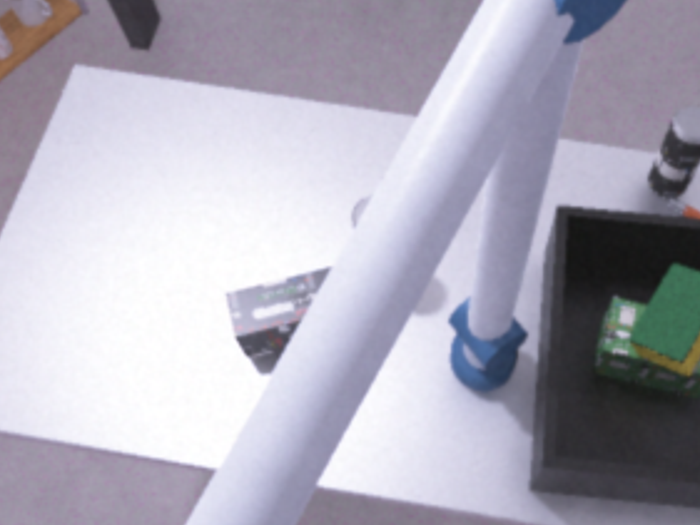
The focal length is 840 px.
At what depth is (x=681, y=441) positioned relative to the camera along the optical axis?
91.1cm

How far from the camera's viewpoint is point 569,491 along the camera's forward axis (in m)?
0.88

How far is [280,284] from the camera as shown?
97.2 centimetres

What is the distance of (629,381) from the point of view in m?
0.95

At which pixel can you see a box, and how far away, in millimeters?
(272, 312), 957 millimeters

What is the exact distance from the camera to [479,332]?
2.782 ft

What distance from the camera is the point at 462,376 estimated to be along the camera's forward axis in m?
0.94

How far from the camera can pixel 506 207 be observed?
0.62 metres

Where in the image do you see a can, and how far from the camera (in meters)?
(681, 150), 0.959 meters

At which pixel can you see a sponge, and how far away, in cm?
[681, 319], 83.6 cm
